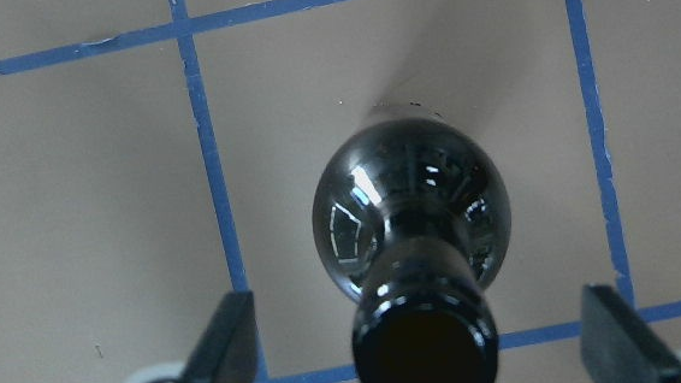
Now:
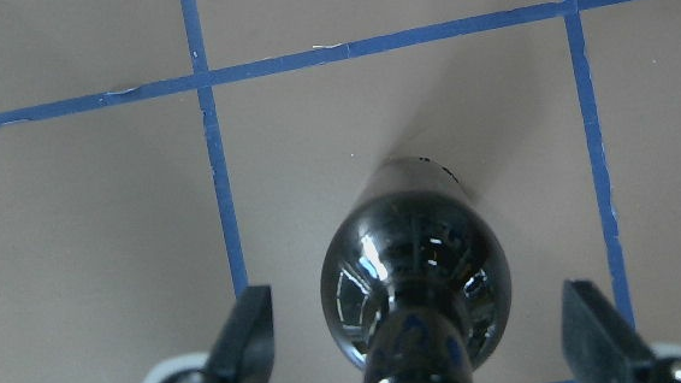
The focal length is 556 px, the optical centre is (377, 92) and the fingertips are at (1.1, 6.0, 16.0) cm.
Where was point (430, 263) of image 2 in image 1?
[428, 183]
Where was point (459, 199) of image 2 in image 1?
[455, 128]
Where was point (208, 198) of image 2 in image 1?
[193, 150]
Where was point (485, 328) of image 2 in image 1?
[483, 258]
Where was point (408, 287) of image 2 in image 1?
[405, 208]
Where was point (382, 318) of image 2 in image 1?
[378, 247]
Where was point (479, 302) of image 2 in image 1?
[478, 232]
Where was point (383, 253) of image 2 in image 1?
[376, 180]
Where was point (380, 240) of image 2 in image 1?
[372, 168]
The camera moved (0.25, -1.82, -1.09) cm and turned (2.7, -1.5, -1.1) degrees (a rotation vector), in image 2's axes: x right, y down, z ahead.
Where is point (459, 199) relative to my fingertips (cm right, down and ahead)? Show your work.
In image 1: (455, 128)
Lens distortion: small
With the camera's turn undone = (455, 128) rotated by (-2.7, 1.5, 1.1) degrees = (469, 156)
Parallax in y = 156 - 199 = -43 px
Pixels from centre = 156 - 92 = 64 px
Depth = (focal length * move down - pixels from centre * move ahead) / parallax = (556 * (-1.82) - 64 * (-1.09)) / (-43) = (-1011.92 - (-69.76)) / (-43) = -942.16 / (-43) = 21.9 cm
Right of the camera = (x - centre x) * depth / focal length = (459 - 377) * 21.9 / 556 = 3.2 cm
Down from the camera = (y - centre y) * depth / focal length = (199 - 92) * 21.9 / 556 = 4.2 cm
Offset = (right, down, depth) - fingertips = (3.2, 4.2, 21.9) - (1.1, 6.0, 16.0) = (2.1, -1.8, 5.9) cm
Between the fingers? no
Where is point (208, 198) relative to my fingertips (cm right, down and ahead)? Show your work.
In image 1: (193, 150)
Lens distortion: small
With the camera's turn undone = (193, 150) rotated by (-2.7, 1.5, 1.1) degrees = (207, 173)
Parallax in y = 173 - 198 = -25 px
Pixels from centre = 173 - 92 = 81 px
Depth = (focal length * move down - pixels from centre * move ahead) / parallax = (556 * (-1.82) - 81 * (-1.09)) / (-25) = (-1011.92 - (-88.29)) / (-25) = -923.63 / (-25) = 36.9 cm
Right of the camera = (x - centre x) * depth / focal length = (208 - 377) * 36.9 / 556 = -11.2 cm
Down from the camera = (y - centre y) * depth / focal length = (198 - 92) * 36.9 / 556 = 7.0 cm
Offset = (right, down, depth) - fingertips = (-11.2, 7.0, 36.9) - (1.1, 6.0, 16.0) = (-12.3, 1.0, 20.9) cm
Between the fingers? no
